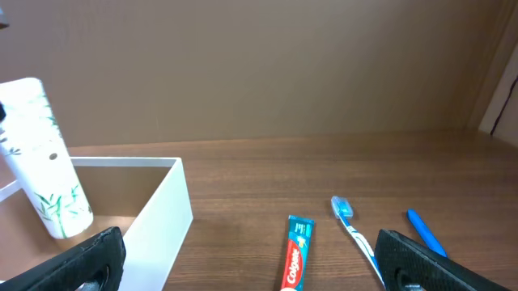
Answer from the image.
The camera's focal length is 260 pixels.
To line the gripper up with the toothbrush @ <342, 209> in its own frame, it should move 12.1 cm to the right and 16.8 cm down.
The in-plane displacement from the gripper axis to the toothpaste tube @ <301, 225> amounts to 5.8 cm to the right and 17.1 cm down.
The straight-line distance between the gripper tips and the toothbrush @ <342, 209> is 30.9 cm.
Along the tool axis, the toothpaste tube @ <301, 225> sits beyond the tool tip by 20.1 cm.
